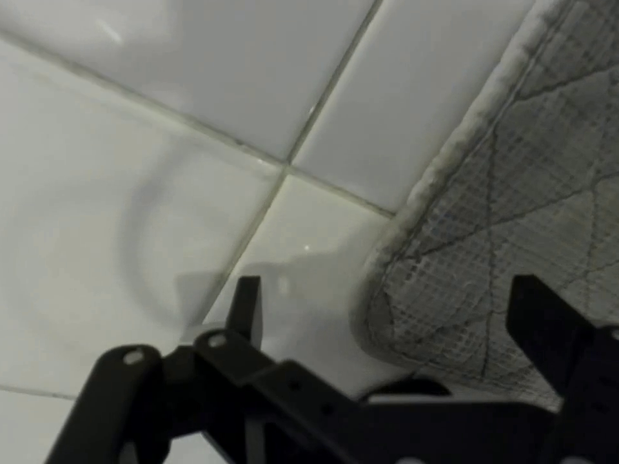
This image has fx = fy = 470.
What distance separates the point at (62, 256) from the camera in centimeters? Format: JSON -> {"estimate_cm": 14.4}
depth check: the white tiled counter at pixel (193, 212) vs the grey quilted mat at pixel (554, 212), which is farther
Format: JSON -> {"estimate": "grey quilted mat"}
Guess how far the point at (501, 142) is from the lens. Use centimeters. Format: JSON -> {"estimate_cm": 16.4}
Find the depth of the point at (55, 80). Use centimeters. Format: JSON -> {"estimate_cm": 12.0}
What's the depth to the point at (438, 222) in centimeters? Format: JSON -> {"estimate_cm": 17.2}
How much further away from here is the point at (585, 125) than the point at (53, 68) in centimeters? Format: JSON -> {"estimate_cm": 5.3}
